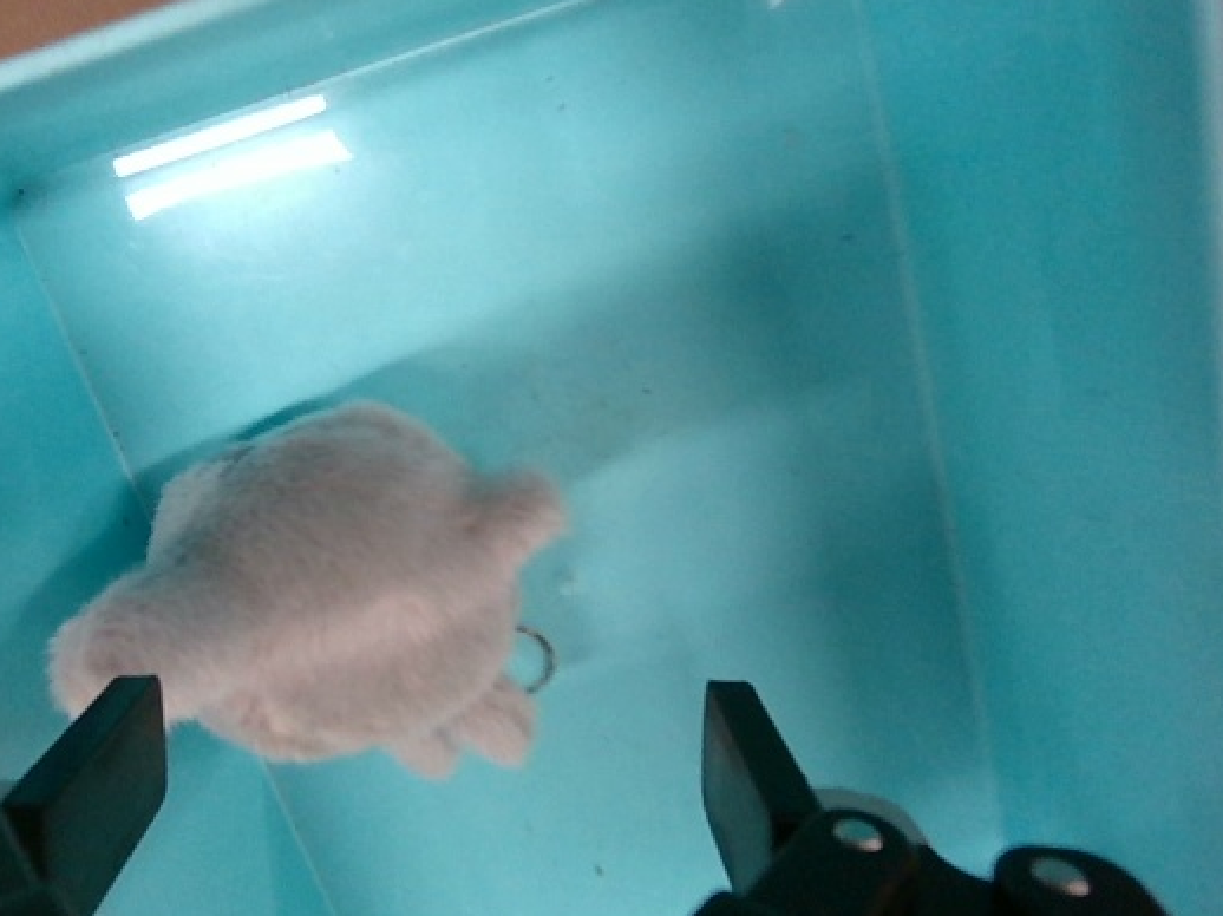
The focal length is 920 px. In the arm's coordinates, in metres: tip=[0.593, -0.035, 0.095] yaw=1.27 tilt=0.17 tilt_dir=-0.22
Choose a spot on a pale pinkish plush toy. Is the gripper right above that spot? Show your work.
Pale pinkish plush toy: at (329, 589)
Going straight down, the gripper lands at: (440, 640)
Offset right in the image ≈ -0.021 m
Offset up in the image ≈ 0.018 m
Image right, in the arm's axes = (cos(yaw), sin(yaw)) = (cos(1.27), sin(1.27)) = (0.296, 0.955)
Image up, in the arm's axes = (-sin(yaw), cos(yaw)) = (-0.955, 0.296)
Move = offset right × image right + offset up × image up = -0.021 × (0.296, 0.955) + 0.018 × (-0.955, 0.296) = (-0.023, -0.015) m
Goal = tip + move = (0.593, -0.035) + (-0.023, -0.015) = (0.570, -0.050) m
Length of the move = √((-0.023)² + (-0.015)²) = 0.027 m
Lined up (within 0.02 m)? 0.027 ≥ 0.02, so no
